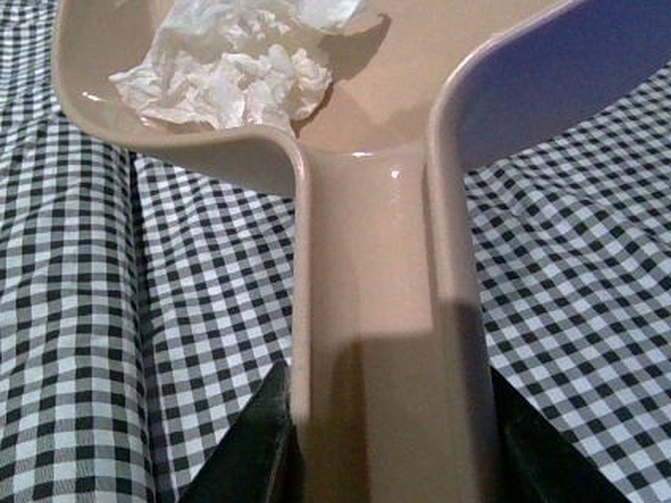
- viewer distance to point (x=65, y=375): 15.6 in
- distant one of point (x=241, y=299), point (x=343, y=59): point (x=241, y=299)
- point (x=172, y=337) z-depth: 19.9 in
